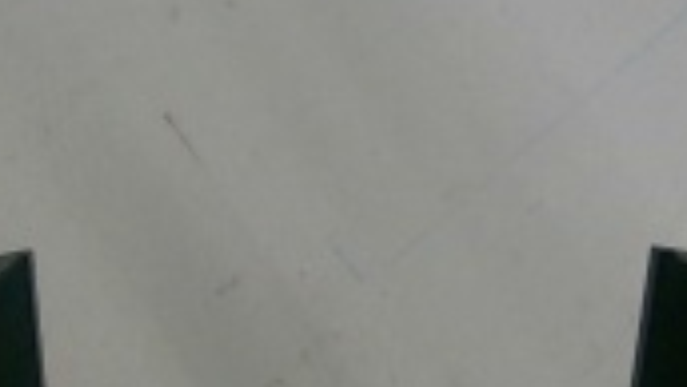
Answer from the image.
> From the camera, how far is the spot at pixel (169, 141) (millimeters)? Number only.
224
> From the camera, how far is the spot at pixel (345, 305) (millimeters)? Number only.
228
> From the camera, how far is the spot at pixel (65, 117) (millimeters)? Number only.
219
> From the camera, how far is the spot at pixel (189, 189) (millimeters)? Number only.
223
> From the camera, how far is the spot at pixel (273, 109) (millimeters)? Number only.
231
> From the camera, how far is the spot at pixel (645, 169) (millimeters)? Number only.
252
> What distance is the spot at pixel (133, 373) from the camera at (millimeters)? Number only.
214
